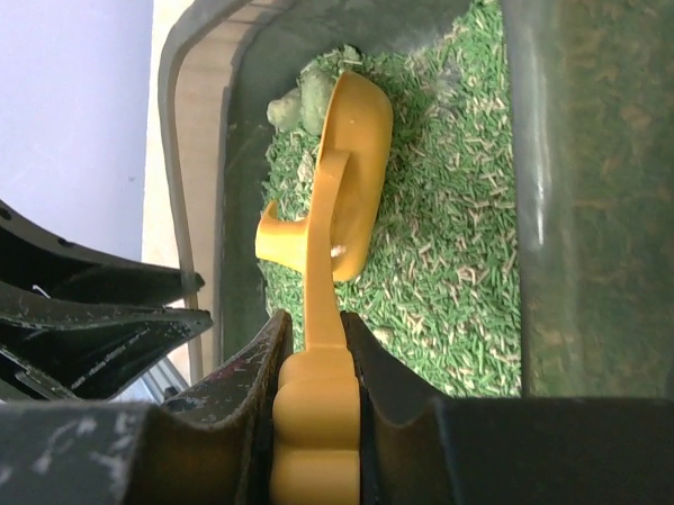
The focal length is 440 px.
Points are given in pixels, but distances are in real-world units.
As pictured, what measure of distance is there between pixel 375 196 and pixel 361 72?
9.8cm

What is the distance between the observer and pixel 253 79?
271mm

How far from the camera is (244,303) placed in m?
0.31

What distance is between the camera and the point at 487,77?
20.3cm

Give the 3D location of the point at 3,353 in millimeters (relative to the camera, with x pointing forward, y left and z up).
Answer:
(193, 149, -45)

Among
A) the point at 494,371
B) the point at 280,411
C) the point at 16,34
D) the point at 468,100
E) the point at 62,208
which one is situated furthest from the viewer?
the point at 62,208

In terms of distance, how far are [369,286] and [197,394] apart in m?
0.16

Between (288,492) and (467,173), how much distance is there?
6.60 inches

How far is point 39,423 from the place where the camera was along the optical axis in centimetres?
3.2

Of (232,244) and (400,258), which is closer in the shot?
(400,258)

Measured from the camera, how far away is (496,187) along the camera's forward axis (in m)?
0.20

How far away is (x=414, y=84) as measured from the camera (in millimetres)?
236

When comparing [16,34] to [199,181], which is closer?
[199,181]

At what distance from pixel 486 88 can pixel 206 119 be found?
155mm

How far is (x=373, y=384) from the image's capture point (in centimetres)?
8.6

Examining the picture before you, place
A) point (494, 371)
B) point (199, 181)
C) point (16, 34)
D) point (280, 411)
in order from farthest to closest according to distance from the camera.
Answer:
1. point (16, 34)
2. point (199, 181)
3. point (494, 371)
4. point (280, 411)

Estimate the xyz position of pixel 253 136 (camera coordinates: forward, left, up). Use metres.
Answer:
(0.288, 0.054, 0.075)

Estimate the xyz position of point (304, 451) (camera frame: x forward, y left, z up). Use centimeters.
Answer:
(8.0, 0.6, -3.7)

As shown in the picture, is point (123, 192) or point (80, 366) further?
point (123, 192)

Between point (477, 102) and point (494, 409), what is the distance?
196 millimetres

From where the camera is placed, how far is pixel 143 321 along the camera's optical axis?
23.1 cm

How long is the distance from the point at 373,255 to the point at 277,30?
13.7 centimetres

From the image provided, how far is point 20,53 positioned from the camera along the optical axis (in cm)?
52.1
